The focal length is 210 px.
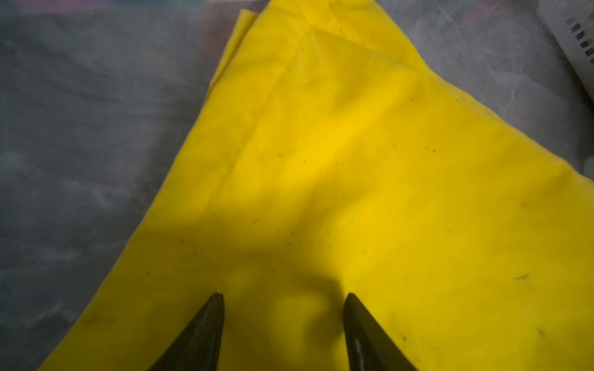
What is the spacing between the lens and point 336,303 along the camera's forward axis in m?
0.099

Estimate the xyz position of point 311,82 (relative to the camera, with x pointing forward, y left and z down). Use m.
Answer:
(0.113, -0.014, -0.054)

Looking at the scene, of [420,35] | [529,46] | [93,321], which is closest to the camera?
[93,321]

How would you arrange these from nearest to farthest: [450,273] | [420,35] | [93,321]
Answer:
[93,321] → [450,273] → [420,35]

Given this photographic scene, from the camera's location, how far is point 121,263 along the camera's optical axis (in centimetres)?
8.8

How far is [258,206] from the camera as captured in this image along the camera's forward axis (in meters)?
0.103

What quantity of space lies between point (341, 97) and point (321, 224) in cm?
6.5

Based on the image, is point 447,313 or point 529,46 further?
point 529,46

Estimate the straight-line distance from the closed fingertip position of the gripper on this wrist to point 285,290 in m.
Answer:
0.007

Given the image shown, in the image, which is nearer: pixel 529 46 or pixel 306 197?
pixel 306 197

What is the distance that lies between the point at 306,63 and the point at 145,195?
0.107m

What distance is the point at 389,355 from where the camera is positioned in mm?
62

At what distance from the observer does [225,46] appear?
13.1 cm

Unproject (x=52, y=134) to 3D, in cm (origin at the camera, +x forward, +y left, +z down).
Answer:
(9.9, 11.1, -2.4)

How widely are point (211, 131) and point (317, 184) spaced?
5.9 centimetres

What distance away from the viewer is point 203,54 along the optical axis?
0.127 meters

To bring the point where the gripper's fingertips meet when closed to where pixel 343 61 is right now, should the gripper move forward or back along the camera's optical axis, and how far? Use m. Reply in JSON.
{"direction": "forward", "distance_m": 0.024}

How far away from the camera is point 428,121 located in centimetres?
11.5

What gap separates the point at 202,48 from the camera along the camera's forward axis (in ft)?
0.422

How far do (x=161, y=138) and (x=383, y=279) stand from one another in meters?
0.132

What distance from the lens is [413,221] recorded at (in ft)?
0.345

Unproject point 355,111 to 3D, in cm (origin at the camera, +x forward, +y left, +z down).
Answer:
(11.1, -3.8, -3.8)

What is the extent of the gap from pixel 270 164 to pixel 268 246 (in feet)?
0.125

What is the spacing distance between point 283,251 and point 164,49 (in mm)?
130

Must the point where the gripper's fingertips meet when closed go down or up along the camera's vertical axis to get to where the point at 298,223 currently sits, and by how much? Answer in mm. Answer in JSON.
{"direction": "up", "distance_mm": 35}

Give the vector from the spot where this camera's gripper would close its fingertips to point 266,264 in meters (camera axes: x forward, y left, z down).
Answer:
(0.005, 0.008, -0.017)

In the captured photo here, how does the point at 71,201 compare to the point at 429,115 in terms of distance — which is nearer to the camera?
the point at 71,201
